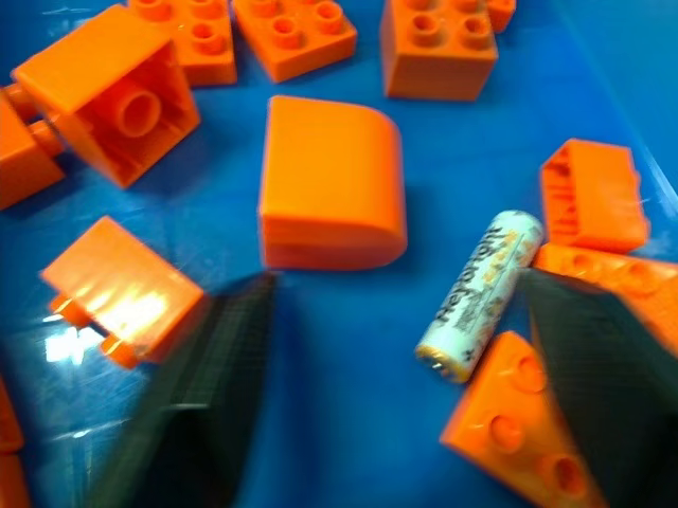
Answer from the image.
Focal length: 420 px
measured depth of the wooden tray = not found
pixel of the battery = (479, 295)
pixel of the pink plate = pink plate not found
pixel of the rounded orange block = (331, 183)
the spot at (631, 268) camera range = 11.1 cm
